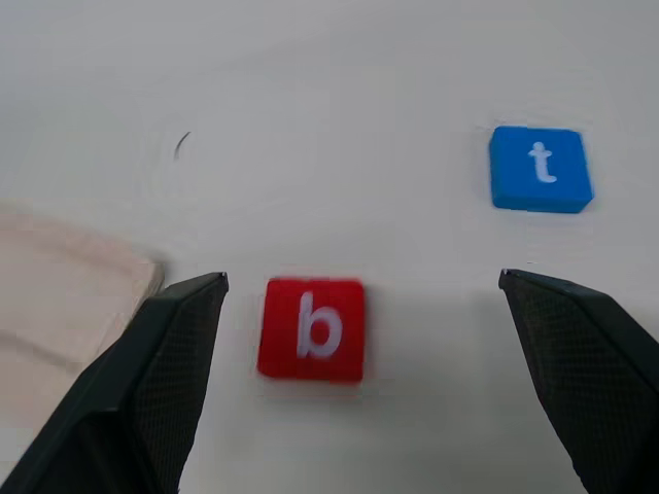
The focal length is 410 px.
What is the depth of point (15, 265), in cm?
14.9
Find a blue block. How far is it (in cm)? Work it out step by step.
Pixel: (539, 169)
Edges: (491, 169), (586, 169)
Size in the image = 586 - 491 = 95 px
Actual size: about 3.2 cm
Distance = focal length * actual size / size in the image = 410 * 3.2 / 95 = 13.8 cm
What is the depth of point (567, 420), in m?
0.07
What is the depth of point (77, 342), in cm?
13.5
